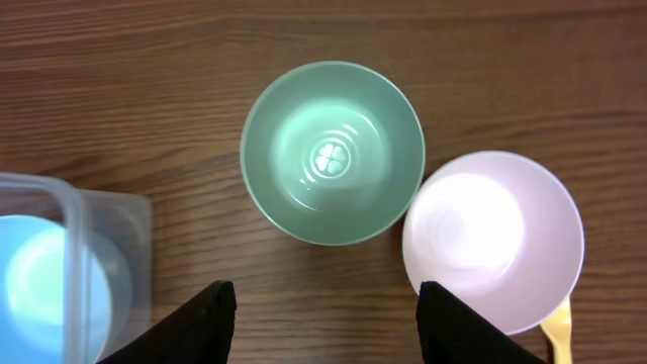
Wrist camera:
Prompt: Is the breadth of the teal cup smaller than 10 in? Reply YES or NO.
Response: YES

